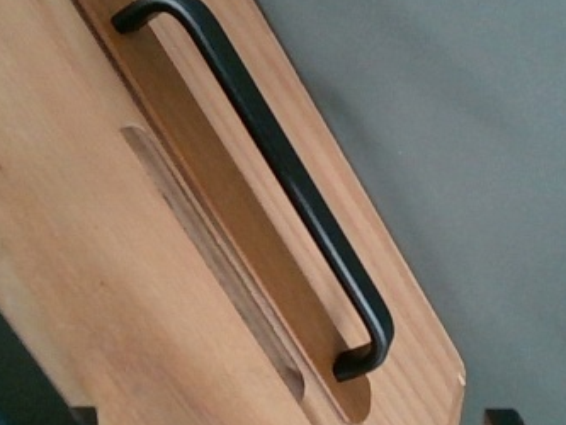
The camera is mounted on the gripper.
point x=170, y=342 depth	198 mm
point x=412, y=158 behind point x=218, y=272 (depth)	132 mm
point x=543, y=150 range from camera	336 mm
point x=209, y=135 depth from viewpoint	257 mm
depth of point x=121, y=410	172 mm
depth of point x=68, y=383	161 mm
